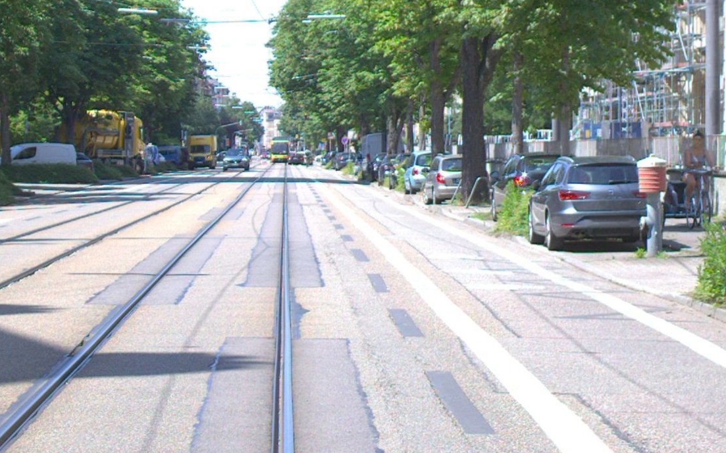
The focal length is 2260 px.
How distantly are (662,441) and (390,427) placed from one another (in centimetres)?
147

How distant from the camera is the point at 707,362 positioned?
16685 millimetres

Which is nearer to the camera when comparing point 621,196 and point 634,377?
point 634,377

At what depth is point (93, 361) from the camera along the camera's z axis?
51.3 ft

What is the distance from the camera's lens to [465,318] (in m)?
19.7

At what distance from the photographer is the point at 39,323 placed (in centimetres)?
1869

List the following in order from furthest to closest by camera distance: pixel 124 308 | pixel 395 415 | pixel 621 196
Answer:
1. pixel 621 196
2. pixel 124 308
3. pixel 395 415

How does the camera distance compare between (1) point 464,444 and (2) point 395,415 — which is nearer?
(1) point 464,444

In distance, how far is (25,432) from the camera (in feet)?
39.3

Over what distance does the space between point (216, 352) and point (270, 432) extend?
4518 millimetres

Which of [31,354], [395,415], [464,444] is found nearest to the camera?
[464,444]

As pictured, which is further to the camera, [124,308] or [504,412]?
[124,308]

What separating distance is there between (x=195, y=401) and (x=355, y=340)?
423 cm

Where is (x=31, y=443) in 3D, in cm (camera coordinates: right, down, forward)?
(-170, 111, 1156)

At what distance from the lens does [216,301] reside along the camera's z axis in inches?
841

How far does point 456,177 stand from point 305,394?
1995 inches

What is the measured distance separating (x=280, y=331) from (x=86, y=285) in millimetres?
5806

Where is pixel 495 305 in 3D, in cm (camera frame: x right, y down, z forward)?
(125, 74, 2139)

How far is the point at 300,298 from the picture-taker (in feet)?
73.6

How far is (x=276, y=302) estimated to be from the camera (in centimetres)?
2120

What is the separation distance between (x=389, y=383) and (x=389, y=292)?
8.38m

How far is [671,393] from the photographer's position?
46.9 feet

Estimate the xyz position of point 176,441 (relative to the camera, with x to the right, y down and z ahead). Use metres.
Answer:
(-0.96, 1.10, 11.63)
